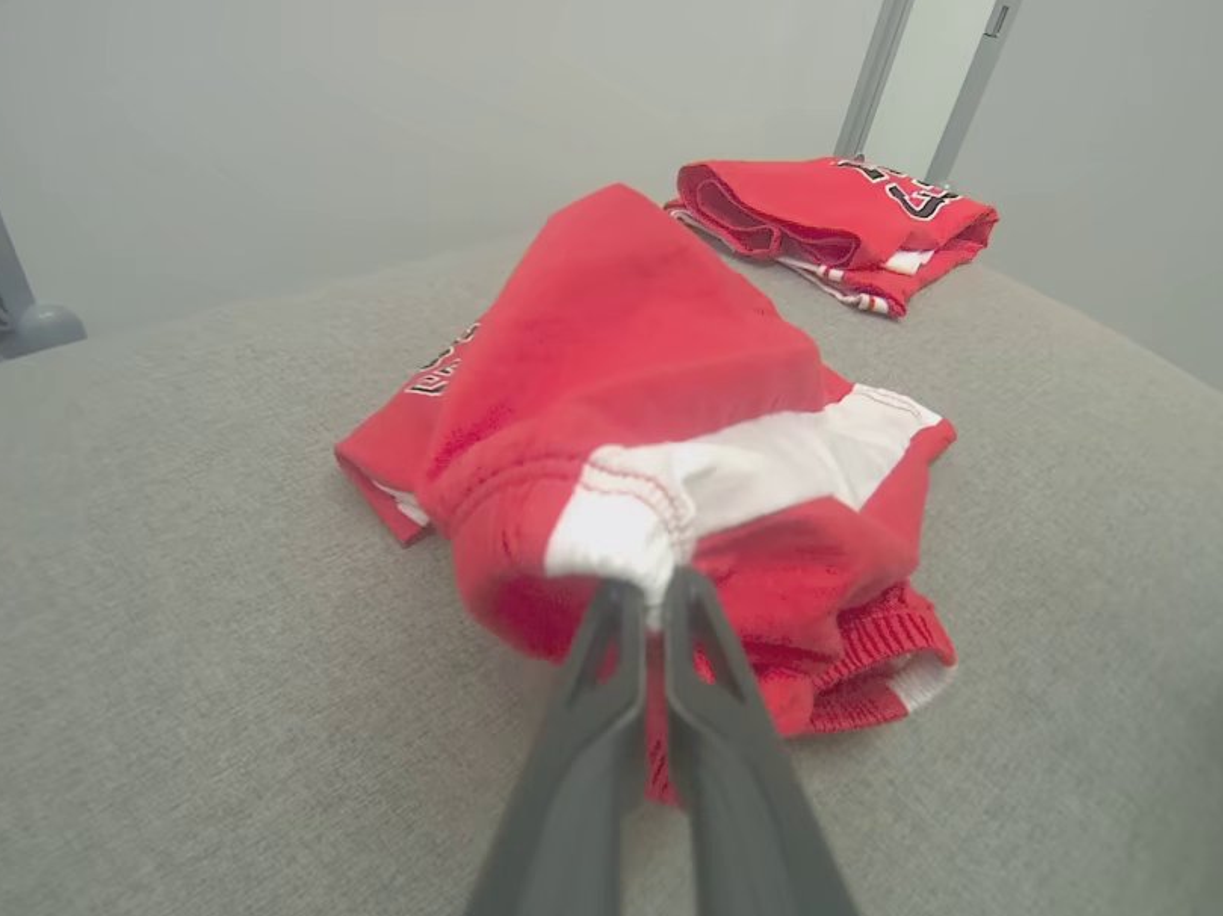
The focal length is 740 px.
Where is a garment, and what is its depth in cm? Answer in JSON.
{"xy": [839, 218], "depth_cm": 46.6}
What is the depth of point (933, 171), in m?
1.040
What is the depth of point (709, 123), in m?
0.857
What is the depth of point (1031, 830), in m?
0.227
